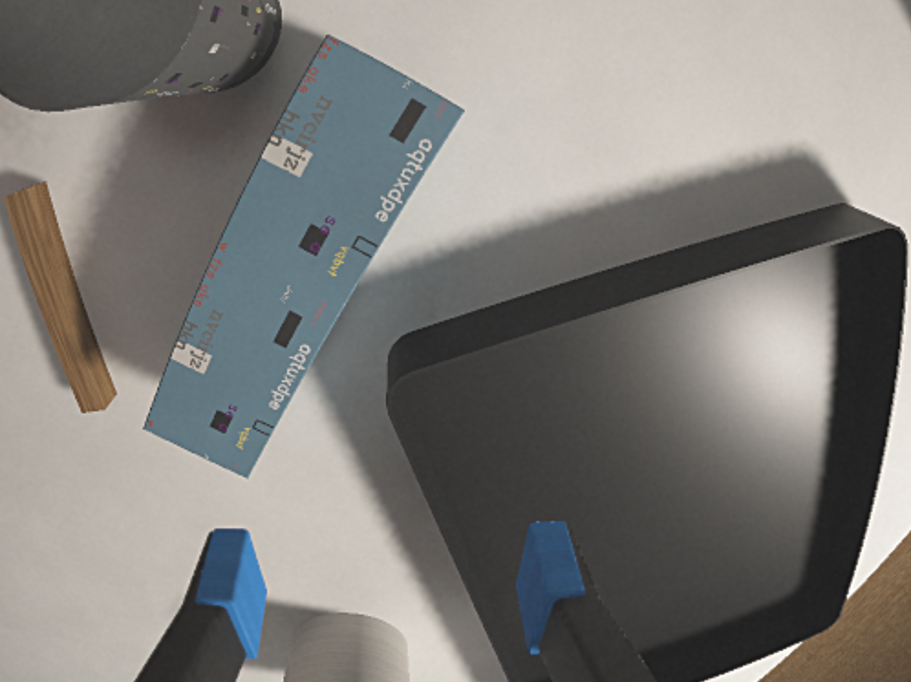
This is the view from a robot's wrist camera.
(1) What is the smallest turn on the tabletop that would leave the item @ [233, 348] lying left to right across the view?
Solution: About 57 deg.
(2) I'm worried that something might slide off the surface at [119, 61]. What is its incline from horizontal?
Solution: About 62 deg.
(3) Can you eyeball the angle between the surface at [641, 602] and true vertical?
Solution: About 90 deg.
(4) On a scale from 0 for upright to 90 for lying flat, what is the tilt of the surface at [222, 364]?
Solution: About 90 deg.
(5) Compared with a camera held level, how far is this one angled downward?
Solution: About 64 deg.
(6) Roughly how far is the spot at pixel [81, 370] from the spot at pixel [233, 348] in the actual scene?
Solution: About 12.2 cm.
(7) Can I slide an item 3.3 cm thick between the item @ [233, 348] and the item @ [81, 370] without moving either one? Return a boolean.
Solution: True
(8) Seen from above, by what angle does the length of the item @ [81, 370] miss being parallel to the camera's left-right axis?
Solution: About 85 deg.
